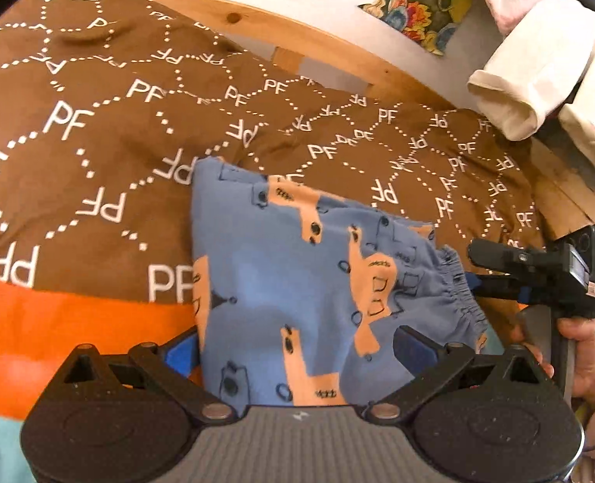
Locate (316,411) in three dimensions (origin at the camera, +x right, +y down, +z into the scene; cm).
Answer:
(0.4, 4.0, 6.0)

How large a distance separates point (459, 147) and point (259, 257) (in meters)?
0.433

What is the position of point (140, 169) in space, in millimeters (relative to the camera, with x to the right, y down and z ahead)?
(-115, -54, 185)

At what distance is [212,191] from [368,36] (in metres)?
0.505

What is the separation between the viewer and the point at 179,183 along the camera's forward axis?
8.07 inches

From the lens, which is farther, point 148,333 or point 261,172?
point 261,172

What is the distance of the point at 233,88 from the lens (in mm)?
312

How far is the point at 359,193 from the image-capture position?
261mm

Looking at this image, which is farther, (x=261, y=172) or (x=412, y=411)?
(x=261, y=172)

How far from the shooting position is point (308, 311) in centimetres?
16.0

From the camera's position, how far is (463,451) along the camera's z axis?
3.9 cm

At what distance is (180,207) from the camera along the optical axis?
0.623 ft

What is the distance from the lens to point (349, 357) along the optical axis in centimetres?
16.0

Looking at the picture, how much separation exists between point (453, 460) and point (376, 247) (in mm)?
179

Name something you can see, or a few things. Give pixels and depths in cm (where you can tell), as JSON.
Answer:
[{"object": "pants", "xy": [299, 268], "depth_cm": 17.1}, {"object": "elastic waistband", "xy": [454, 284], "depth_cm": 21.4}, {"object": "cream cloth", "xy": [539, 78]}]

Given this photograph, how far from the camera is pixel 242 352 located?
0.411 feet

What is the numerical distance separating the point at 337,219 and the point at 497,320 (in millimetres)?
212

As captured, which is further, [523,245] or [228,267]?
[523,245]
